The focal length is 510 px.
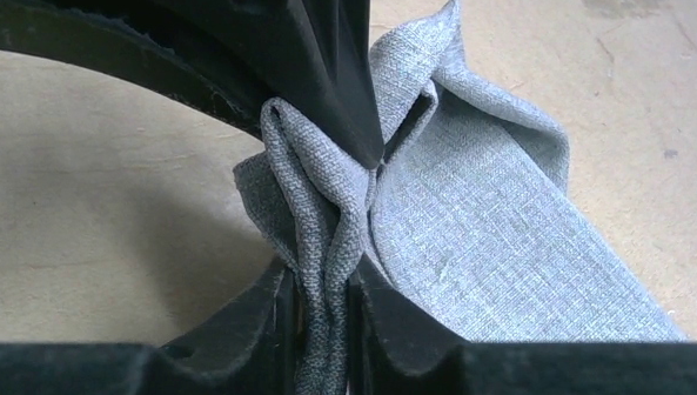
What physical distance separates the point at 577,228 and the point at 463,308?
0.053 metres

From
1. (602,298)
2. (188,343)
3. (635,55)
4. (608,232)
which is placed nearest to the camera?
(188,343)

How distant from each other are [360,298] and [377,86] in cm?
7.3

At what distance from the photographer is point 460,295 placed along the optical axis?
0.562 feet

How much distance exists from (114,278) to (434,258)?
0.337 feet

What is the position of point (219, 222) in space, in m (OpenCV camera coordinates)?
(-0.043, 0.008, 0.168)

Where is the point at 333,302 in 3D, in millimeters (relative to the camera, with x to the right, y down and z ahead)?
(-4, 24, 117)

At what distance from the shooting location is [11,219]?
14.8cm

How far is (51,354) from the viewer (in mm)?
33

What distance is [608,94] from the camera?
0.891 ft

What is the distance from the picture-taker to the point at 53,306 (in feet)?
0.459

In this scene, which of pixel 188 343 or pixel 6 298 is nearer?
pixel 188 343

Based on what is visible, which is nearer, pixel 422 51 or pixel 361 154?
pixel 361 154

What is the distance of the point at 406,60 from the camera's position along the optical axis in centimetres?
15.5

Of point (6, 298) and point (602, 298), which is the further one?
point (602, 298)

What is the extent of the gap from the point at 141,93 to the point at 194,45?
10.6 cm

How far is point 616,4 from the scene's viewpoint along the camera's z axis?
323mm

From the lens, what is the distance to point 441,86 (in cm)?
18.3

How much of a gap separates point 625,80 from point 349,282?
0.787ft

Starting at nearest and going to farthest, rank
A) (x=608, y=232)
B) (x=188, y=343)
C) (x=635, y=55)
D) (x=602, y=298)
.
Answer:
1. (x=188, y=343)
2. (x=602, y=298)
3. (x=608, y=232)
4. (x=635, y=55)

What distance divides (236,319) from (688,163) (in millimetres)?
262

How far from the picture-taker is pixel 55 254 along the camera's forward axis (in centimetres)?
14.7

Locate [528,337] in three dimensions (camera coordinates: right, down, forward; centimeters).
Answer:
(5.8, 4.6, 16.8)
